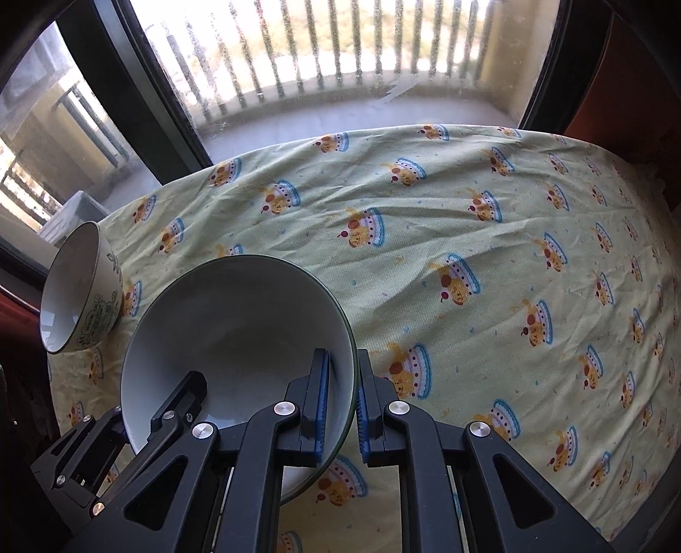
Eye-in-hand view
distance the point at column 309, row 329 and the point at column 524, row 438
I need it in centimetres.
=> Estimated: 17.7 centimetres.
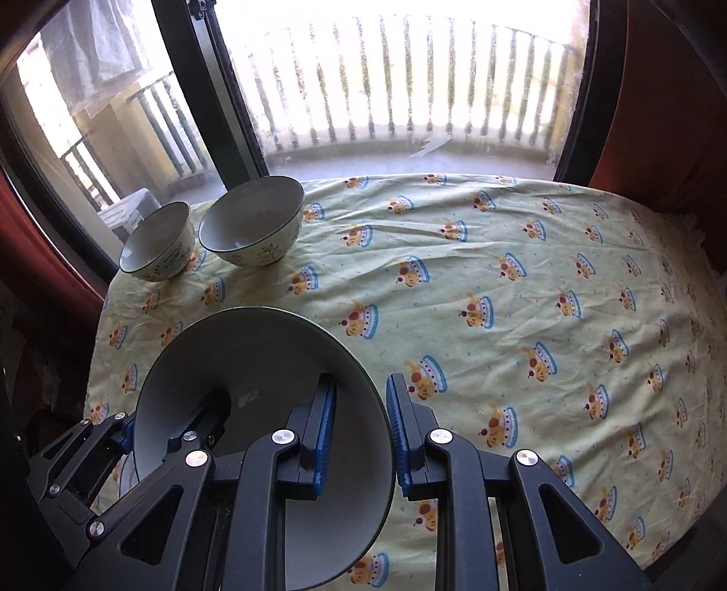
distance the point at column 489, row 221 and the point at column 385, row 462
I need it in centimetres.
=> Estimated: 32.8 centimetres.
